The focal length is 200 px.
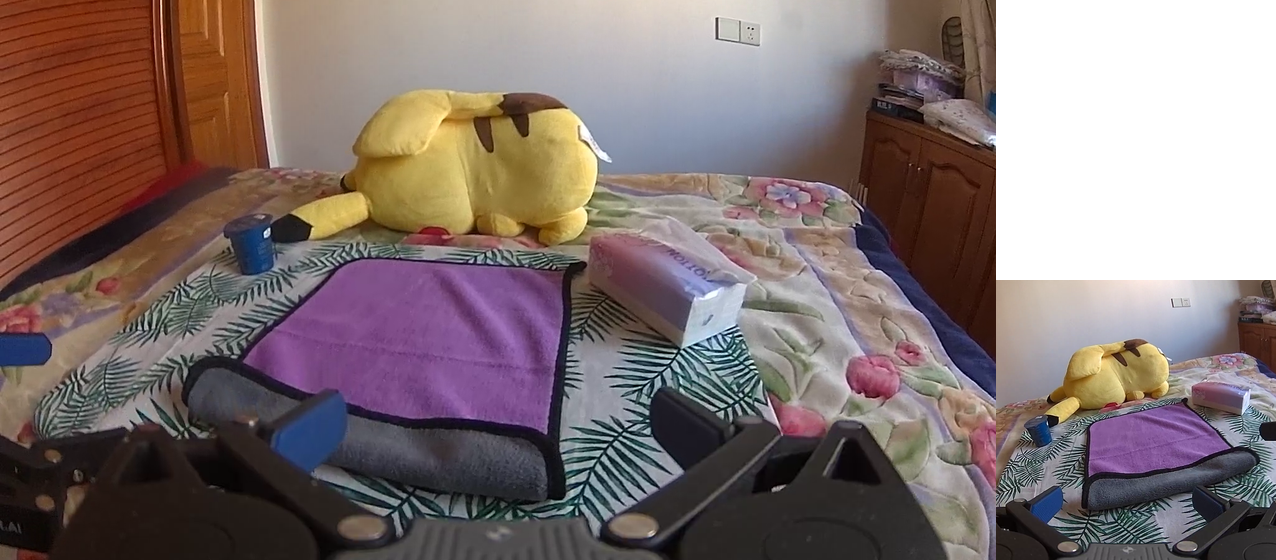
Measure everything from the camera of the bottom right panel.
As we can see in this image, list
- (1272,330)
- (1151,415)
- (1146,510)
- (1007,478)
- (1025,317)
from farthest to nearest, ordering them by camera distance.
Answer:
1. (1025,317)
2. (1272,330)
3. (1151,415)
4. (1007,478)
5. (1146,510)

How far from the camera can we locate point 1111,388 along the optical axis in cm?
65.1

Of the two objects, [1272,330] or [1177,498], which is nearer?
[1177,498]

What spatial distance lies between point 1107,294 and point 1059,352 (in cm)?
61.5

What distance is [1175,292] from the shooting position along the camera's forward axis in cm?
142.8

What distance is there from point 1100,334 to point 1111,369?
1.017 meters

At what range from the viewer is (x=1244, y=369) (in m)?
0.841

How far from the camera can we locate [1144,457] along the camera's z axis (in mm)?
364

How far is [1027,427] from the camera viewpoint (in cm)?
44.0

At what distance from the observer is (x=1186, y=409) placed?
0.516m

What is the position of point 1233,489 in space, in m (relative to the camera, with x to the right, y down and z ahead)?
(0.147, 0.099, 0.262)

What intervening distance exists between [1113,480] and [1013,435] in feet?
1.545

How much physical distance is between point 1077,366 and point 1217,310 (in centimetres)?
155.1

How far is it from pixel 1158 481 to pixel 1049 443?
324mm

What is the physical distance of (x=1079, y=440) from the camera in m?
0.468

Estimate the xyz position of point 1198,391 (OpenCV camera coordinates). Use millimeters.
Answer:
(168, -79, 523)

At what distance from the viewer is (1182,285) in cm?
140.7

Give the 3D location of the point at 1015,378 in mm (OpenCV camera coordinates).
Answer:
(-1039, -389, 1512)

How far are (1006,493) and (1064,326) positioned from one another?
1.457m

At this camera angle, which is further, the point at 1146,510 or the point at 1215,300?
the point at 1215,300

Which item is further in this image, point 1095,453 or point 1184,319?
point 1184,319

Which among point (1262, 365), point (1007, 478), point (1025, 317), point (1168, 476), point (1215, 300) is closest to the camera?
point (1168, 476)

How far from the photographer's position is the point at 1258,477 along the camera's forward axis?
0.270 m
